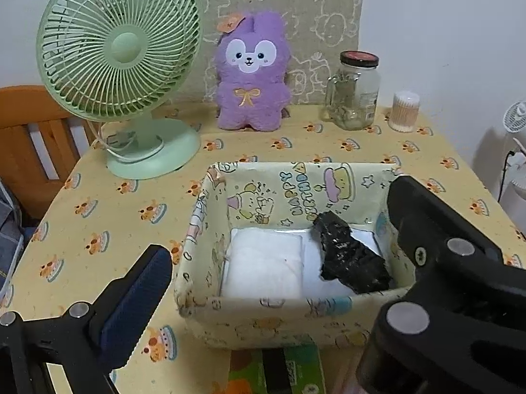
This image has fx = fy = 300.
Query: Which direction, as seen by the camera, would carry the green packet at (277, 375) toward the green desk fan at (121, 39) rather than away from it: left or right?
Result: left
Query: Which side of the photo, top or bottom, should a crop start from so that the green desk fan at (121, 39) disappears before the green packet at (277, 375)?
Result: top
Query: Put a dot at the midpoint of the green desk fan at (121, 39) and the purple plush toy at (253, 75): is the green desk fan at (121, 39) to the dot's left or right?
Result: left
